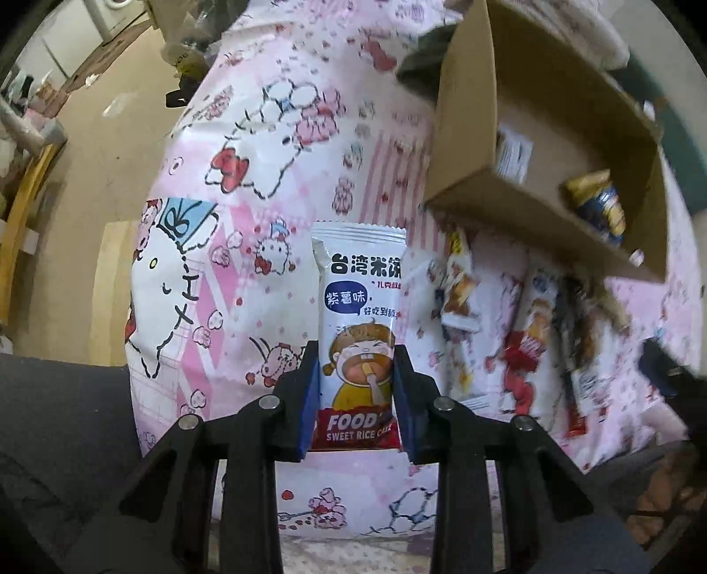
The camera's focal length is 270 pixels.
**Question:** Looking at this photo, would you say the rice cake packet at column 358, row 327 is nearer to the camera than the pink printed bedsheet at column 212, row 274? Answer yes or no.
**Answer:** Yes

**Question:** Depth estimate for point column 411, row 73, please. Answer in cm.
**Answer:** Close to 21.5 cm.

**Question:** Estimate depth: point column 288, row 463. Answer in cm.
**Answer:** About 14.7 cm from the camera.

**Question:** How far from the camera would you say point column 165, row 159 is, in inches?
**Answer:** 7.4 in.

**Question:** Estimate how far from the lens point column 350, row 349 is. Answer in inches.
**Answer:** 4.1 in from the camera.

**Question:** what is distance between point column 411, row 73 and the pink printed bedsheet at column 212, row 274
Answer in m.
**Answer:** Around 0.265 m, point to point.

